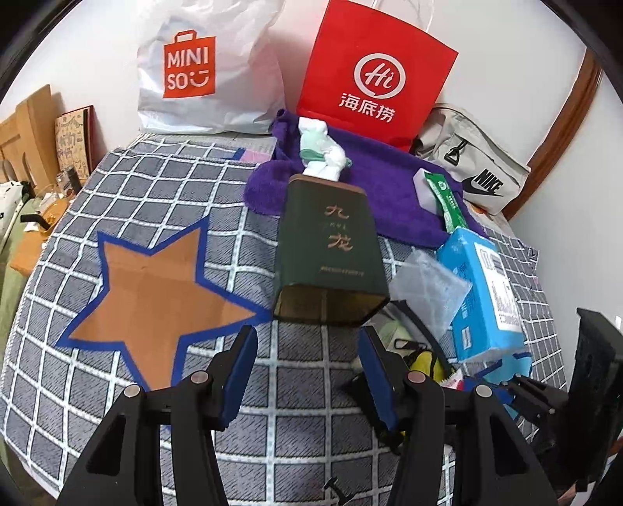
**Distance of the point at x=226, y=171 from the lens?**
27.7 cm

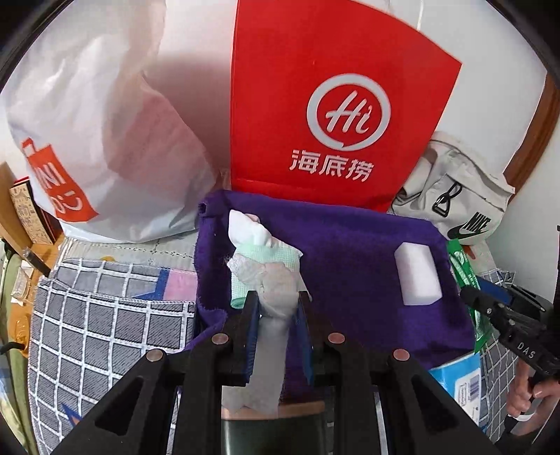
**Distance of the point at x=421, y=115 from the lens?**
15.9 cm

